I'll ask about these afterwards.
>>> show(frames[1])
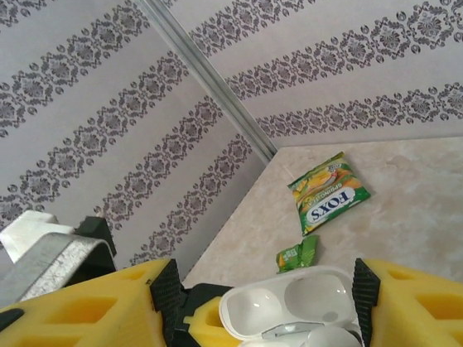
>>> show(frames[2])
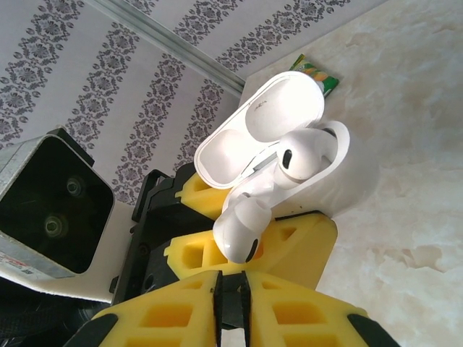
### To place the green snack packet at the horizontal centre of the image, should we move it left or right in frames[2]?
left

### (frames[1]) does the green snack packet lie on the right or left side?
right

